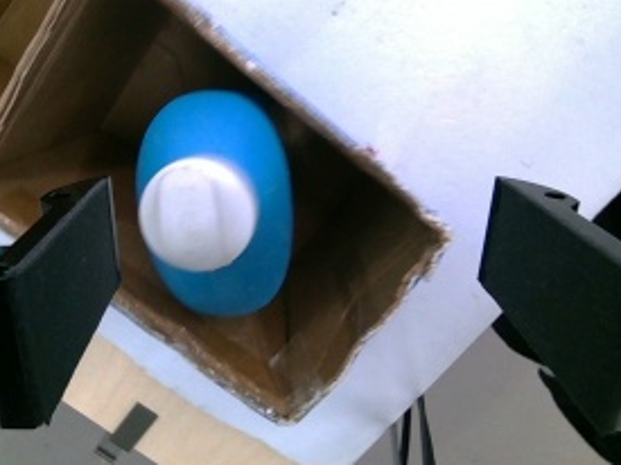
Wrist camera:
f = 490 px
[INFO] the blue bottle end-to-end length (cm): 8.0
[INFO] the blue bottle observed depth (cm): 13.3
